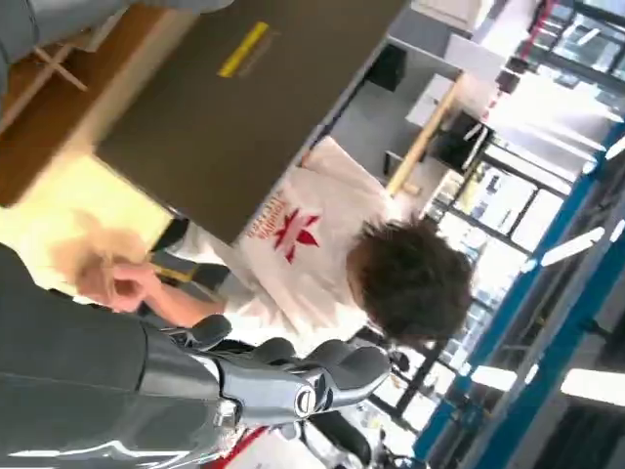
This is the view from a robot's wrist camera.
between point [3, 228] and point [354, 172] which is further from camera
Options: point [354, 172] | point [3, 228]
point [354, 172]
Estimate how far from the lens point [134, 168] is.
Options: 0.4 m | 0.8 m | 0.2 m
0.4 m
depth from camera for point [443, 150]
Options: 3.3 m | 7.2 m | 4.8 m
3.3 m
